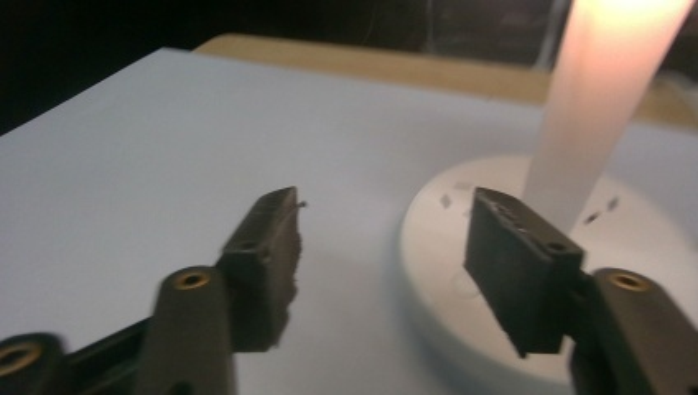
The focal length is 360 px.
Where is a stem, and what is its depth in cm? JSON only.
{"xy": [590, 106], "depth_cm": 9.9}
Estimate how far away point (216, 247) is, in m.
0.21
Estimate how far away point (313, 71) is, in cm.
38.2
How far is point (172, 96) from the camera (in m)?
0.35
